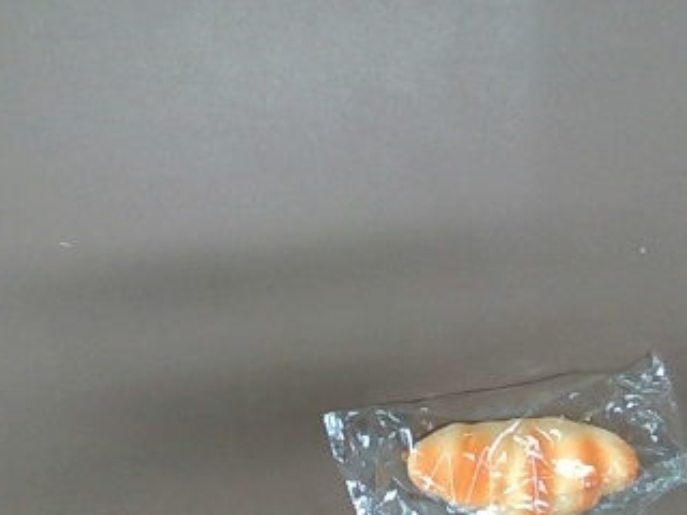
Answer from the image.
| point (x=572, y=144) camera depth | 0.49m. |
| point (x=552, y=286) depth estimate | 0.50m. |
| point (x=552, y=286) to point (x=544, y=417) straight line | 0.08m. |
